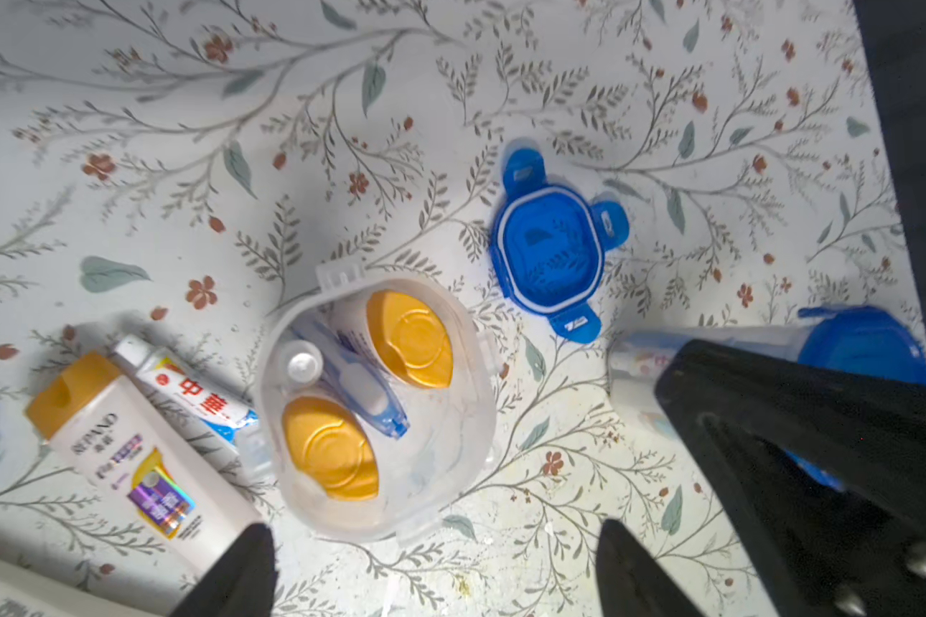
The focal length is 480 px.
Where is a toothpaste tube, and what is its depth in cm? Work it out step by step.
Position in the image: (207, 402)
Edge pixels: (120, 340), (244, 427)
Apparent size = sqrt((244 - 120)^2 + (427 - 340)^2) = 151 px
Actual size ≈ 7.4 cm
Depth = focal length * actual size / apparent size = 480 * 7.4 / 151 = 23.5 cm
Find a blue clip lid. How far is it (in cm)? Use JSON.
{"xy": [552, 234], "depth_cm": 33.7}
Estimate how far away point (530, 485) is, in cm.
31.9
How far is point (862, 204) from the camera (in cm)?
43.6
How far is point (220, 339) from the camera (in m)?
0.27
